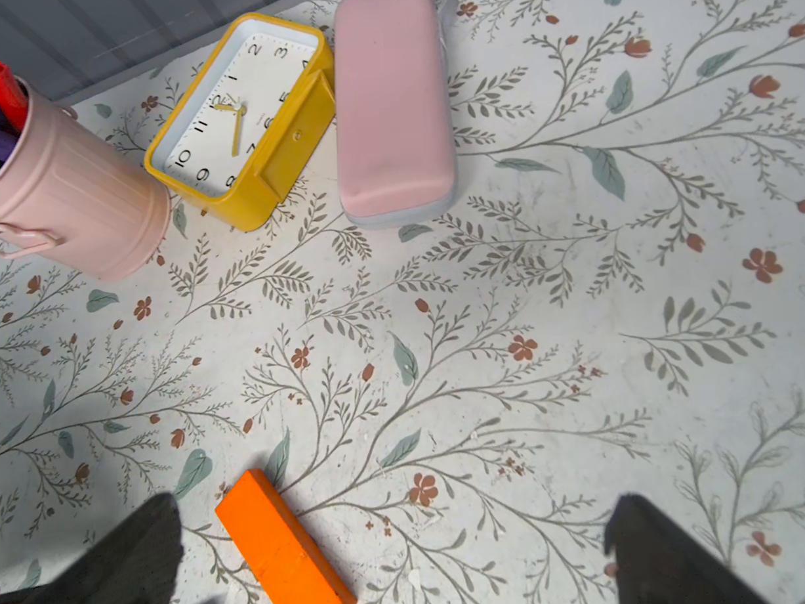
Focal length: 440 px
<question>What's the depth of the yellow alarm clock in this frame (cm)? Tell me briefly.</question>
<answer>32.3 centimeters.</answer>
